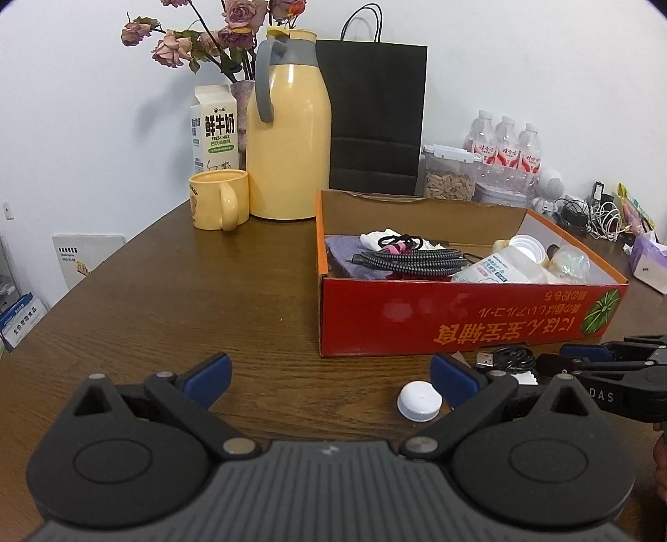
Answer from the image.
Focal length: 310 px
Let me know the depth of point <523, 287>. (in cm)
20.4 centimeters
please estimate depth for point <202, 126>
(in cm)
47.8 centimeters
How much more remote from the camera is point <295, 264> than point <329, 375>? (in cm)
14.5 centimeters
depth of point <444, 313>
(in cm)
21.3 centimeters
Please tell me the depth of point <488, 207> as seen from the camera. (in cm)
40.9 centimeters
